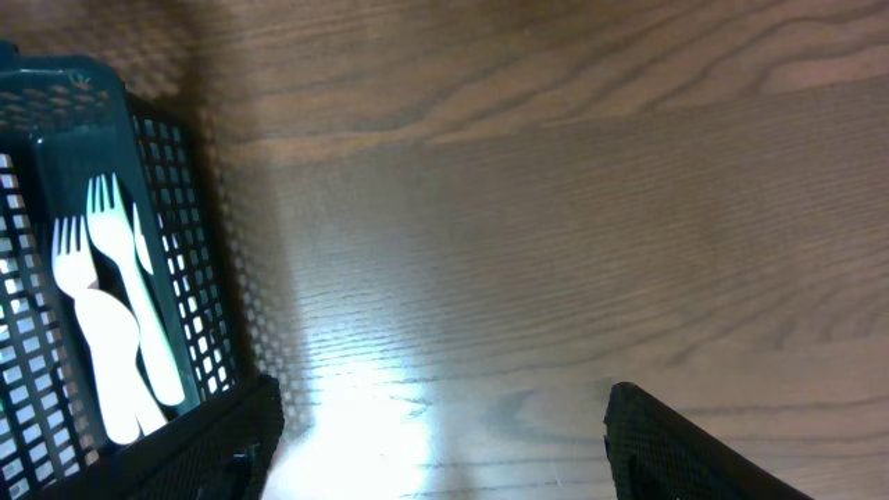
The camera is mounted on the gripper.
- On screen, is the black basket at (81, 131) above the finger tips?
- yes
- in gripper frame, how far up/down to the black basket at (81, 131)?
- 2.1cm up
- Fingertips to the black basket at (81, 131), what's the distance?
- 31.5cm
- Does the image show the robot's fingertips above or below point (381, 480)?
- above
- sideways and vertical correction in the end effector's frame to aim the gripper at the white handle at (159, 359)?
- 19.0cm to the left and 12.1cm down
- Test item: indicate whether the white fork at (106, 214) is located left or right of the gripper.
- left
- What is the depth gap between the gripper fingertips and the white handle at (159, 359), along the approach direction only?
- 16.9cm
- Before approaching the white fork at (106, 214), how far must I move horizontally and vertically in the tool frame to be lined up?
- 21.3cm to the left and 2.7cm down
